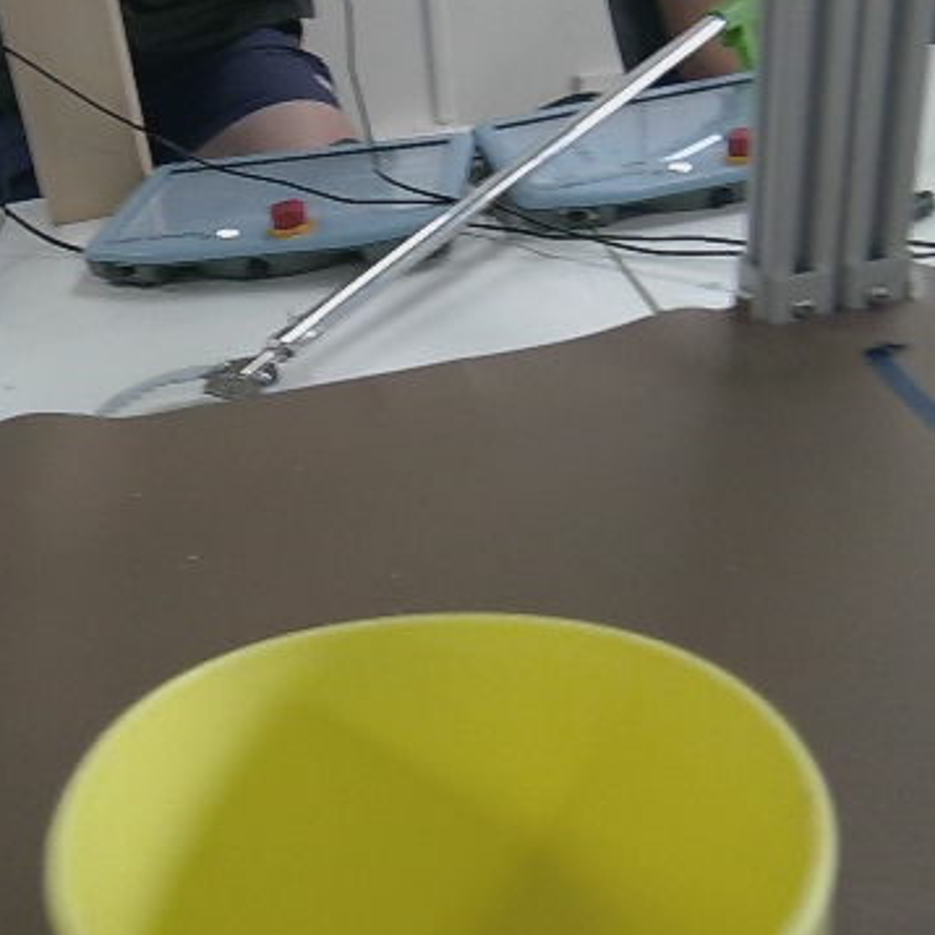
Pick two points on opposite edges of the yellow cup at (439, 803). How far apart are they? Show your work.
True size: about 7.8 cm
Edges: (61, 803), (829, 803)
Size in pixels = 829 - 61 = 768 px
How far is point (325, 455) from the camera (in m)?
0.494
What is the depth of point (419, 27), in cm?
219.5
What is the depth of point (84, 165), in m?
1.140
